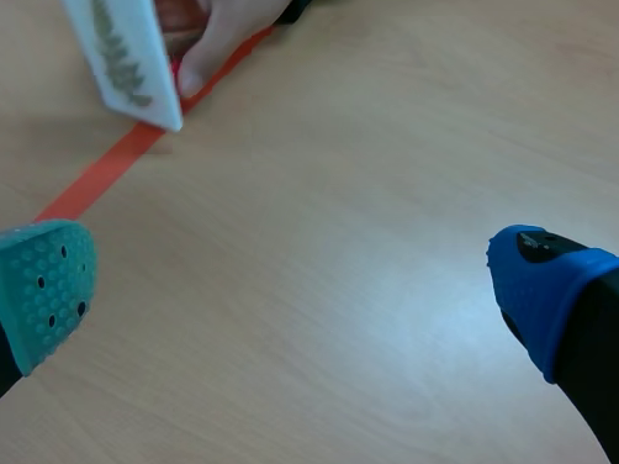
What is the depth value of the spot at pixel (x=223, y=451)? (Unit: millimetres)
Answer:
The depth is 263 mm.
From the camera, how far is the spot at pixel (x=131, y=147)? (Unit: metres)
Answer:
Depth: 0.335 m.
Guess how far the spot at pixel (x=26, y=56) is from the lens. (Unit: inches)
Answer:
Somewhere near 14.1 in.
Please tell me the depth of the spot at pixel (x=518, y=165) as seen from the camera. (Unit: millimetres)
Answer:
Estimated at 358 mm.
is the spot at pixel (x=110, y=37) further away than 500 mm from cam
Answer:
Nope.
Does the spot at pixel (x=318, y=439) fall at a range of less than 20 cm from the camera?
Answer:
Nope.
